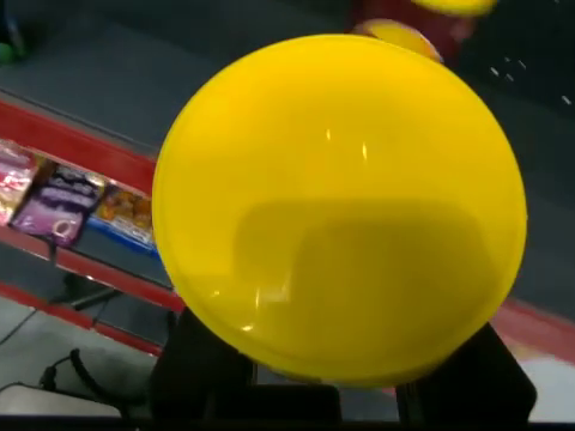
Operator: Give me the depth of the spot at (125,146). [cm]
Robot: 36.4 cm
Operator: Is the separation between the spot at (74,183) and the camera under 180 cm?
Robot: yes
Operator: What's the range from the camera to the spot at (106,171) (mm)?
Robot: 377 mm
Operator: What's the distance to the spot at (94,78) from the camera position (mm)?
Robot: 399 mm
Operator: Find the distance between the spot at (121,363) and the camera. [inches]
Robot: 42.6 in
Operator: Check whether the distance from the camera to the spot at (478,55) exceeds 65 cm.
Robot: no
